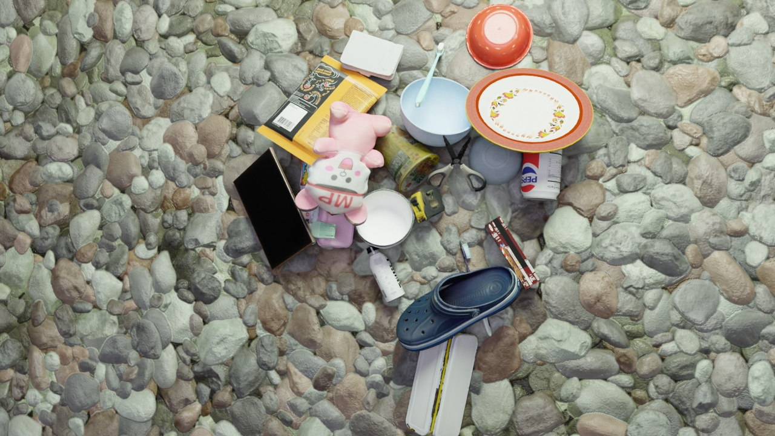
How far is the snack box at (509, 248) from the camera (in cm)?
105.8
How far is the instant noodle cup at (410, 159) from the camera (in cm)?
108.2
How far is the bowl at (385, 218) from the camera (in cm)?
108.5
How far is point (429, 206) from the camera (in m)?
1.062
